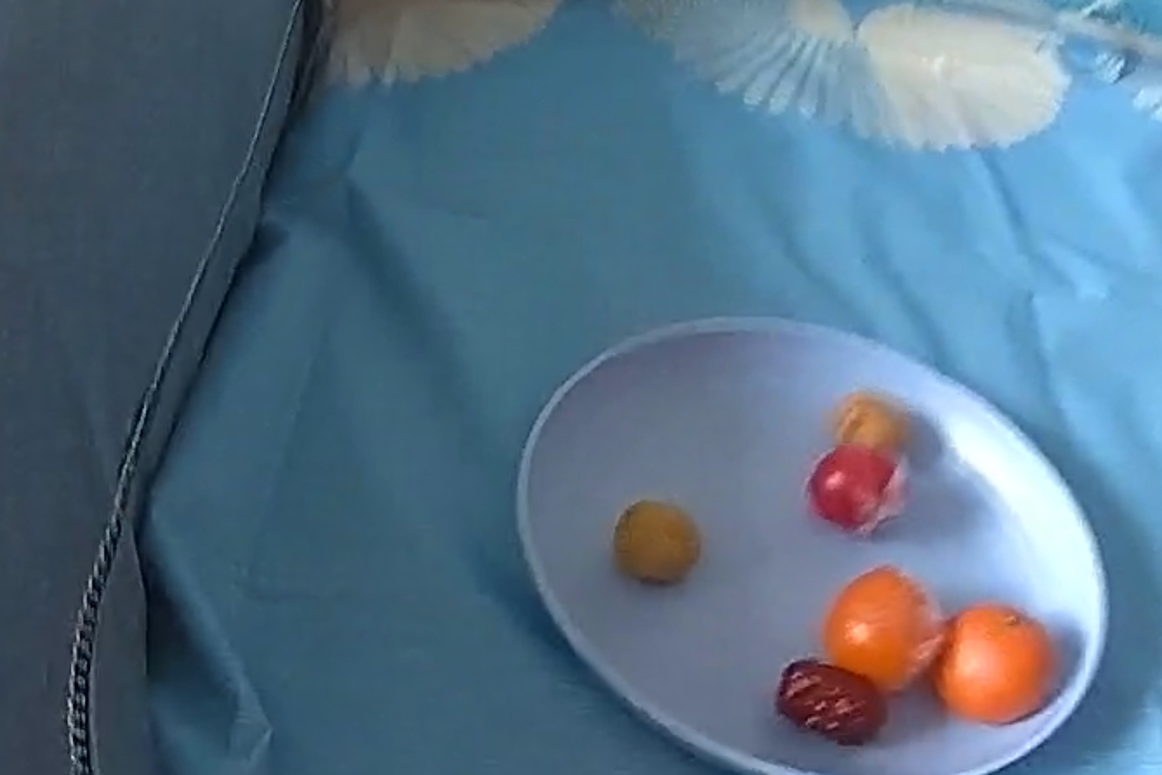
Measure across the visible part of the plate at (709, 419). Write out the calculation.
Physical size ≈ 19.8 cm
Opposite edges: (536, 421), (1083, 694)
Size in pixels = sqrt((1083 - 536)^2 + (694 - 421)^2) = 611 px
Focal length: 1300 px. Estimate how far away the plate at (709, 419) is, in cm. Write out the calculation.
Depth = focal length * physical size / size in pixels = 1300 * 19.8 / 611 = 42.1 cm
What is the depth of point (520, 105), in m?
0.608
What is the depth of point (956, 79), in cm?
65.7
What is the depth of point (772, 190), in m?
0.574
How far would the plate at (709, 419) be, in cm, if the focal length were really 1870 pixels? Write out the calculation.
Depth = focal length * physical size / size in pixels = 1870 * 19.8 / 611 = 60.6 cm
